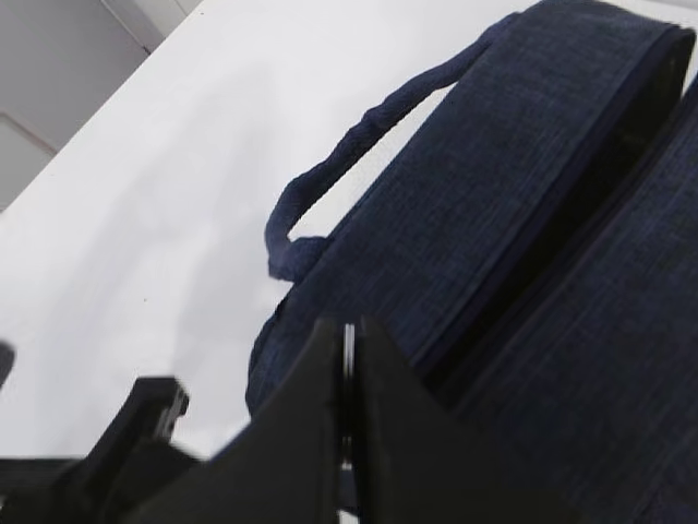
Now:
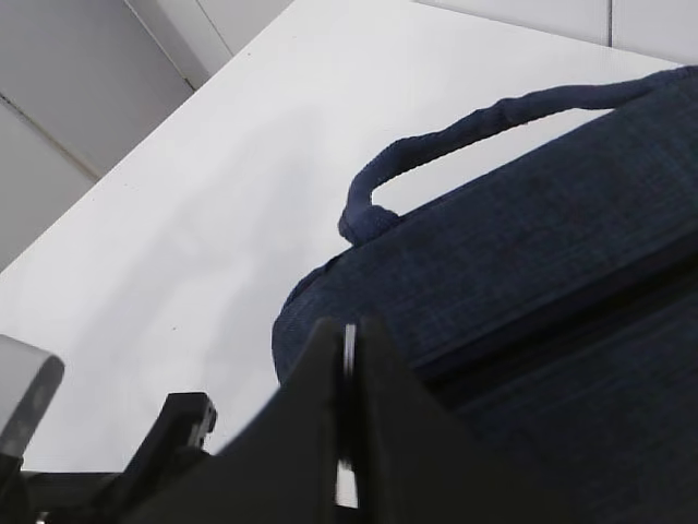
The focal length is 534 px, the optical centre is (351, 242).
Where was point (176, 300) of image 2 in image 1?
[140, 273]
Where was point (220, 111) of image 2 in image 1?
[174, 76]
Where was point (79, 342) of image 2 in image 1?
[44, 322]
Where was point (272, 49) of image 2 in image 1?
[224, 7]
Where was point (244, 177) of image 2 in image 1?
[203, 142]
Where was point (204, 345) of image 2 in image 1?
[172, 316]
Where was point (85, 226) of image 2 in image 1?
[42, 204]
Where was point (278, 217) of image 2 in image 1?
[240, 182]
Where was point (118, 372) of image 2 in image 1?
[86, 350]
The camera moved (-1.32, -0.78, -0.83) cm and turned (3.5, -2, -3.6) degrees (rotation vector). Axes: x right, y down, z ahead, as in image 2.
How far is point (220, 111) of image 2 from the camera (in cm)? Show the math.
In image 1: (174, 76)
Lens distortion: small
Without the rotation = (174, 76) rotated by (-3.5, 2, 3.6) degrees = (207, 103)
Parallax in x = 207 - 220 = -13 px
Pixels from centre = 207 - 351 = -144 px
Depth = (focal length * move right - pixels from centre * move ahead) / parallax = (534 * (-1.32) - (-144) * (-0.83)) / (-13) = (-704.88 - 119.52) / (-13) = -824.4 / (-13) = 63.4 cm
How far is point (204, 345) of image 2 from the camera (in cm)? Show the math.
In image 1: (172, 316)
Lens distortion: small
Without the rotation = (172, 316) rotated by (-3.5, 2, 3.6) degrees = (186, 338)
Parallax in x = 186 - 204 = -18 px
Pixels from centre = 186 - 351 = -165 px
Depth = (focal length * move right - pixels from centre * move ahead) / parallax = (534 * (-1.32) - (-165) * (-0.83)) / (-18) = (-704.88 - 136.95) / (-18) = -841.83 / (-18) = 46.8 cm
